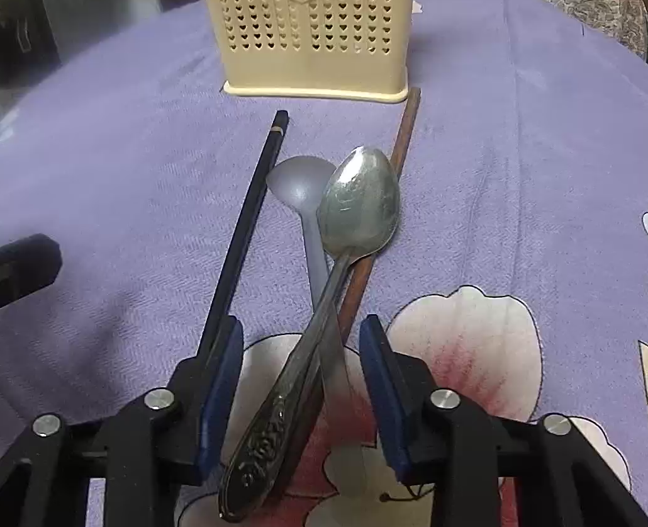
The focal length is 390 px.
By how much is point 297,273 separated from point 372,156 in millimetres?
60

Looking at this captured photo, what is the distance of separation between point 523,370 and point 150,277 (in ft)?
0.532

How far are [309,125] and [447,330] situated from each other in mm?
148

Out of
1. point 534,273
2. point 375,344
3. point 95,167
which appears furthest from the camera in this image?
point 95,167

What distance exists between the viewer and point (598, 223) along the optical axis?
17.2cm

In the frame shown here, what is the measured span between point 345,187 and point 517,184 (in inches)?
4.01

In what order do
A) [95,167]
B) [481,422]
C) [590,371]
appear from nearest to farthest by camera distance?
1. [481,422]
2. [590,371]
3. [95,167]

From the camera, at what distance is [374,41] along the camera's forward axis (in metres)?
0.208

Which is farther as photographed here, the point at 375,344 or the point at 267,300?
the point at 267,300

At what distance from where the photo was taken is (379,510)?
0.107 m

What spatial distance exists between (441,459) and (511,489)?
6.7 centimetres

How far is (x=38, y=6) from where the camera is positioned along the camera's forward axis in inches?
21.67

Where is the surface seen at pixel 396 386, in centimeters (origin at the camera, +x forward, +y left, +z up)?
(8.8, -1.7, -2.9)

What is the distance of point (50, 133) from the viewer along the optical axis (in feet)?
0.802

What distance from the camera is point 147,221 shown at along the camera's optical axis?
183 mm

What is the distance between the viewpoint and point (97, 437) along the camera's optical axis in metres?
0.068

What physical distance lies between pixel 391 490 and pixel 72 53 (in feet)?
3.479

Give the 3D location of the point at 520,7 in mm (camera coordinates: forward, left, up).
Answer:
(371, -262, 319)

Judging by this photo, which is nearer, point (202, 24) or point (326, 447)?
point (326, 447)

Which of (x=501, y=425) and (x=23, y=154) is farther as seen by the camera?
(x=23, y=154)

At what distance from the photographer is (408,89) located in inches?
9.67

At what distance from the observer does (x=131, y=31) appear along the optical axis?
0.378 m

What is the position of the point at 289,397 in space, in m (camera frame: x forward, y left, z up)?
(0.125, 0.011, -0.045)
